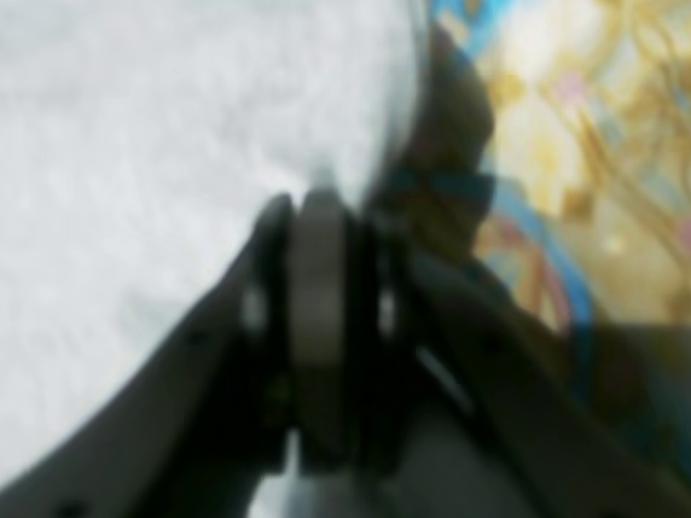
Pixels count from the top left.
Along the viewing direction, how far away is the surface at (94, 290)?
167 mm
distance from camera to the surface at (466, 161)?
163 mm
Give me the range from the camera to the surface at (189, 59).
169 mm
the depth at the surface at (586, 94)?
163 mm
Measure how far the surface at (466, 161) and the surface at (94, 290) are from each other.
99 mm
what depth is the surface at (503, 252) at
161 mm
